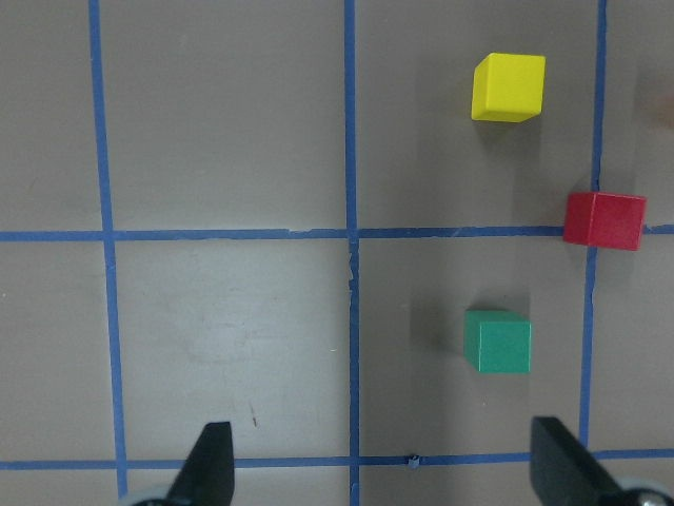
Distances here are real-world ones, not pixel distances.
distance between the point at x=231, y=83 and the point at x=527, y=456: 18.9in
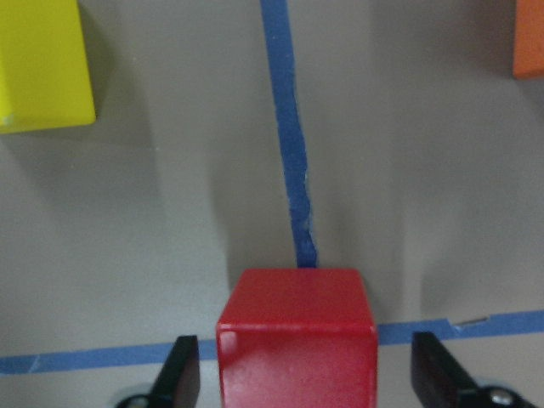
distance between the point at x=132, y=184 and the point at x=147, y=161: 0.5in
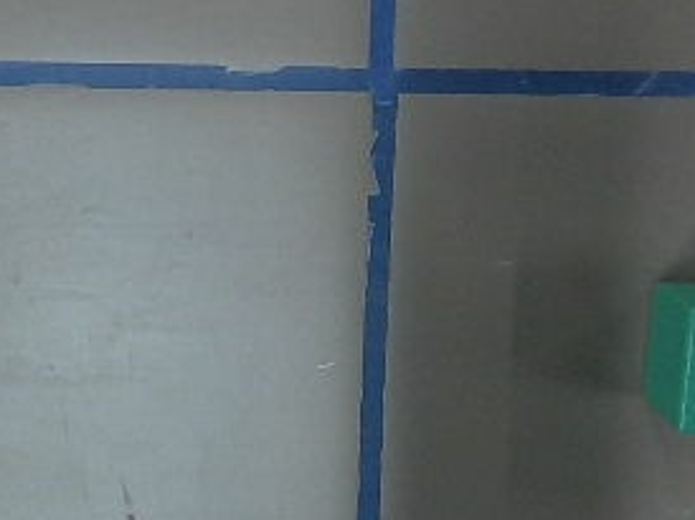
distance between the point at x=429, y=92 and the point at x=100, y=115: 5.2in
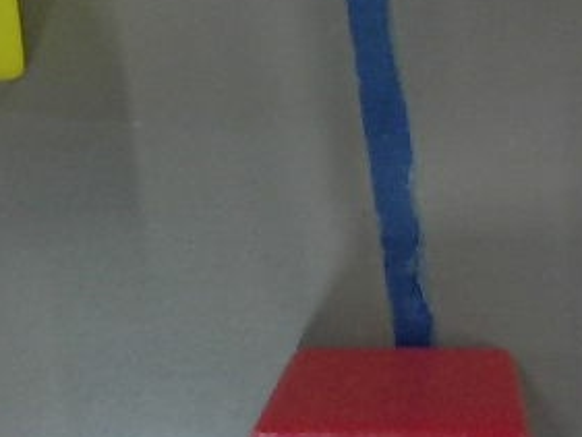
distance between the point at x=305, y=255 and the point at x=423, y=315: 1.2in
